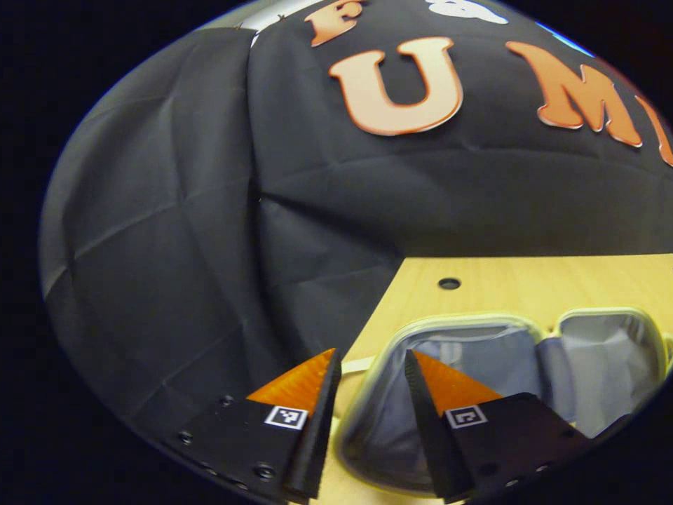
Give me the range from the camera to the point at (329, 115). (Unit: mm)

473 mm or so.

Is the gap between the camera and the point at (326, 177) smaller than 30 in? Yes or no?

yes

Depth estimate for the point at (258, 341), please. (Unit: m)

About 0.634 m from the camera.

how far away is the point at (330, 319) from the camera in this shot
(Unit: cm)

It's roughly 73.6 cm from the lens.

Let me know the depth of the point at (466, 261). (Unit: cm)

It's roughly 52.7 cm from the lens.

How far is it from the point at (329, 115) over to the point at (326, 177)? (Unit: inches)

That's roughly 7.7 in.

